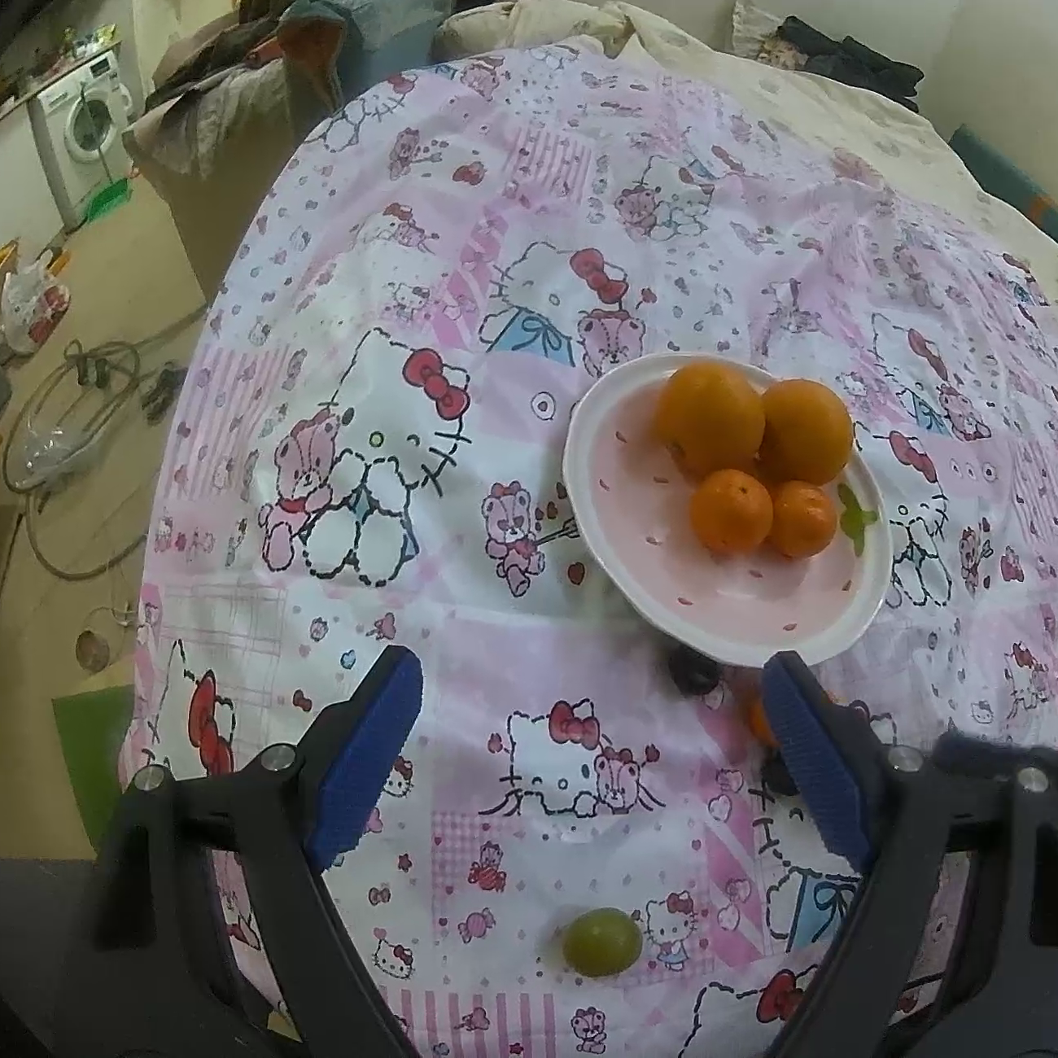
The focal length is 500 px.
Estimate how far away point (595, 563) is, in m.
0.24
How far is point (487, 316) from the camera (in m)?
0.28
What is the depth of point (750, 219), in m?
0.41
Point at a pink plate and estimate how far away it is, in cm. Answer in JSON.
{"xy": [747, 608], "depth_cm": 24.7}
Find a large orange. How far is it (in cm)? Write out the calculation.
Location: (706, 409)
Edge pixels: (654, 429), (762, 405)
Apparent size = √((762 − 654)² + (429 − 405)²) = 111 px
Real size ≈ 6.0 cm
Distance from the camera = focal length × real size ÷ apparent size = 500 × 6.0 ÷ 111 = 27.0 cm
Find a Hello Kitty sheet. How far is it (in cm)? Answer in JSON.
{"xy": [498, 229], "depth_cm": 33.3}
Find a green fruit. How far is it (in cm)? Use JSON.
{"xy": [602, 942], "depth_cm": 14.0}
